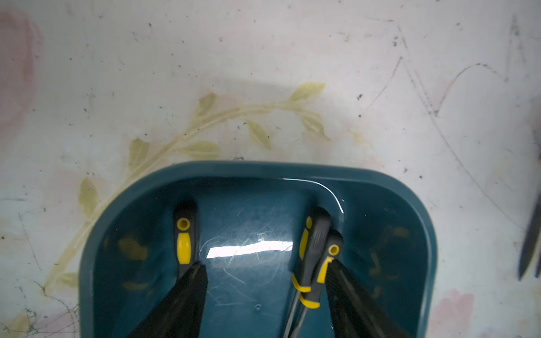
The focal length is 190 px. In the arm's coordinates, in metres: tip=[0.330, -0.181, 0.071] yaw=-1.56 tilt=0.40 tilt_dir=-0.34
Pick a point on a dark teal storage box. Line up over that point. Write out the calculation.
Dark teal storage box: pixel (254, 198)
Going straight down, the gripper lands at: (256, 226)
Gap right in the image ≈ -0.002 m
Gap up in the image ≈ 0.021 m
Image right, in the arm's axes = (cos(yaw), sin(yaw)) = (cos(-1.56), sin(-1.56)) = (0.011, -1.000)
Image up, in the arm's axes = (-sin(yaw), cos(yaw)) = (1.000, 0.011)
Move = gap right · image right + gap up · image up = -0.002 · (0.011, -1.000) + 0.021 · (1.000, 0.011) = (0.021, 0.002) m
Goal = tip + move = (0.330, -0.181) + (0.021, 0.002) = (0.351, -0.179) m
Distance to move = √(0.021² + 0.002²) = 0.021 m
Lined up already (within 0.02 m)? 0.021 ≥ 0.02, so no
